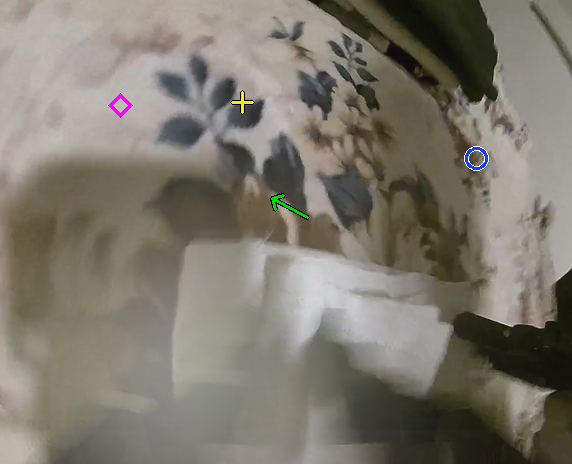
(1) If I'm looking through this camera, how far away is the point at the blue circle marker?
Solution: about 38.8cm
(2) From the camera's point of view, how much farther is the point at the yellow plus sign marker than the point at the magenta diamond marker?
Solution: about 4.3cm
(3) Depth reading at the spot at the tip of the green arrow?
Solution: about 16.7cm
